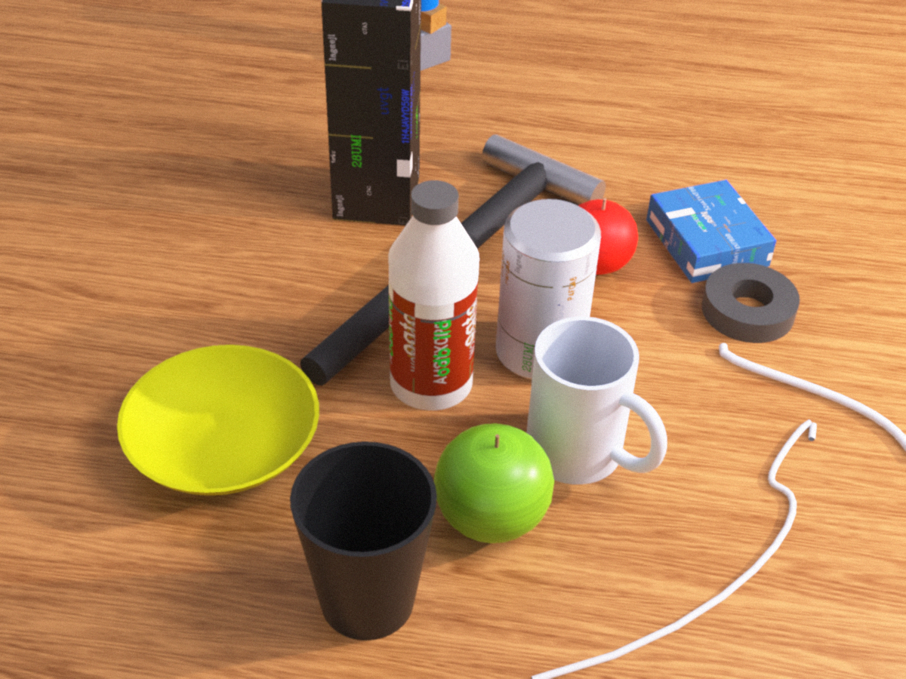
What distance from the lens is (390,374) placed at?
895mm

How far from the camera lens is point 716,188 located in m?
1.04

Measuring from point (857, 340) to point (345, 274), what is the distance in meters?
0.40

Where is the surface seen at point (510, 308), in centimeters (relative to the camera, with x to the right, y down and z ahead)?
(4.0, -2.1, 87.4)

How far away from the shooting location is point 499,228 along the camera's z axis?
3.349 feet

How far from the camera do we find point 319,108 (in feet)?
3.80

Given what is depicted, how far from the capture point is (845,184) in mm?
1093

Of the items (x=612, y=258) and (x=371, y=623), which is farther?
(x=612, y=258)

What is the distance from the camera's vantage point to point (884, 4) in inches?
52.15

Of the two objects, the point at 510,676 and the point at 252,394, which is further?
the point at 252,394

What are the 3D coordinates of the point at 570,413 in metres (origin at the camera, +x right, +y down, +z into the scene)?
(0.075, 0.047, 0.794)

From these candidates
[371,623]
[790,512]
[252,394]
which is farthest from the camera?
[252,394]

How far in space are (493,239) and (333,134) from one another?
15.7 cm

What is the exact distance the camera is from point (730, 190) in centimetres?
103.5

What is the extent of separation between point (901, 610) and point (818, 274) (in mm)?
320

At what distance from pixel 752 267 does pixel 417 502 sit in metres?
0.39

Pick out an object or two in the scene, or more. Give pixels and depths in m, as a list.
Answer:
- mug (588, 413): 0.792 m
- box (709, 228): 0.998 m

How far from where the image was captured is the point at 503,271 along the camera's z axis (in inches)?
34.09
